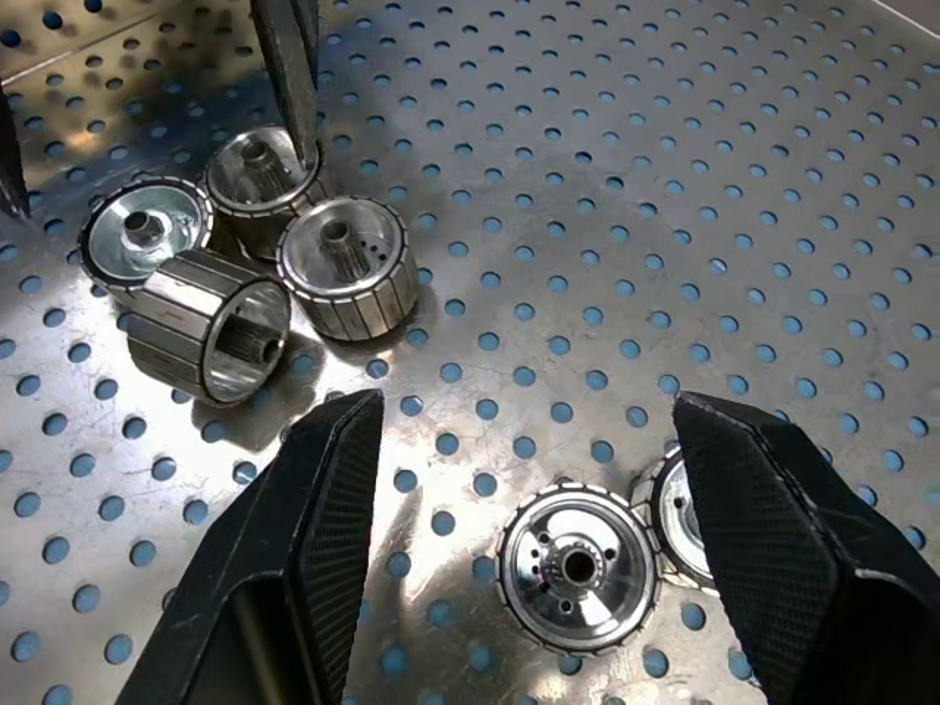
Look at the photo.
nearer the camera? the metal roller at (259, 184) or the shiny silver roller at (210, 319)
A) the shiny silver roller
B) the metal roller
A) the shiny silver roller

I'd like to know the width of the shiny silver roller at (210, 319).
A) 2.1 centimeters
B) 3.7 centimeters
B) 3.7 centimeters

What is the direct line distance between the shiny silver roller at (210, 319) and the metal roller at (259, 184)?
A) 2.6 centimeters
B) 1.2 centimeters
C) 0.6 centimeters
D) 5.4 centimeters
D) 5.4 centimeters

